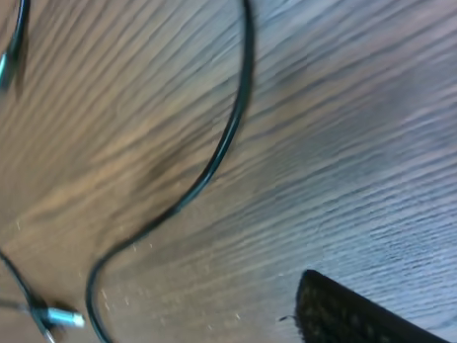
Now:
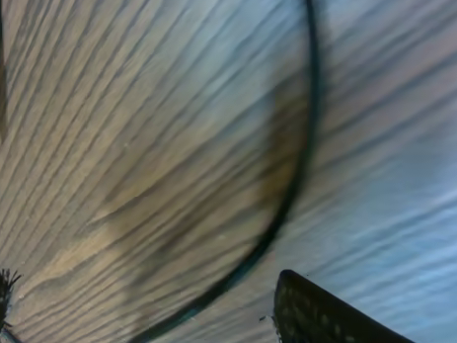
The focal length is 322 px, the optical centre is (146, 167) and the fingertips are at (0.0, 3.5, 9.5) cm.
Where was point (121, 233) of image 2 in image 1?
[106, 176]
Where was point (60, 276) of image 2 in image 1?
[53, 208]
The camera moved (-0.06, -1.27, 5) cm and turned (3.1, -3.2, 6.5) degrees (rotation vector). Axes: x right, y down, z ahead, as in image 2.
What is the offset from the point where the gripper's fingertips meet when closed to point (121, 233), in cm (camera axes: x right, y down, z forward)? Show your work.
Match in image 1: (106, 176)
Lens distortion: small
Without the rotation = (106, 176) rotated by (-3.1, 3.2, -6.5) degrees = (126, 197)
Shift in y = 197 − 233 = -36 px
Pixels from centre = 197 − 167 = 30 px
Depth = (focal length × move down − pixels from centre × move ahead) / shift = (322 × (-1.27) − 30 × 5) / (-36) = (-408.94 − 150) / (-36) = -558.94 / (-36) = 15.5 cm
Right of the camera = (x − centre x) × depth / focal length = (121 − 146) × 15.5 / 322 = -1.2 cm
Down from the camera = (y − centre y) × depth / focal length = (233 − 167) × 15.5 / 322 = 3.2 cm
From the fingertips = (right, down, depth) − fingertips = (-1.2, 3.2, 15.5) − (0.0, 3.5, 9.5) = (-1.2, -0.3, 6.0) cm
Would closing now pinch that exact spot? no
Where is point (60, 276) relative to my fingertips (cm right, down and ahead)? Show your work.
Match in image 1: (53, 208)
Lens distortion: small
Without the rotation = (53, 208) rotated by (-3.1, 3.2, -6.5) degrees = (78, 234)
Shift in y = 234 − 276 = -42 px
Pixels from centre = 234 − 167 = 67 px
Depth = (focal length × move down − pixels from centre × move ahead) / shift = (322 × (-1.27) − 67 × 5) / (-42) = (-408.94 − 335) / (-42) = -743.94 / (-42) = 17.7 cm
Right of the camera = (x − centre x) × depth / focal length = (60 − 146) × 17.7 / 322 = -4.7 cm
Down from the camera = (y − centre y) × depth / focal length = (276 − 167) × 17.7 / 322 = 6.0 cm
From the fingertips = (right, down, depth) − fingertips = (-4.7, 6.0, 17.7) − (0.0, 3.5, 9.5) = (-4.7, 2.5, 8.2) cm
Would closing now pinch that exact spot? no
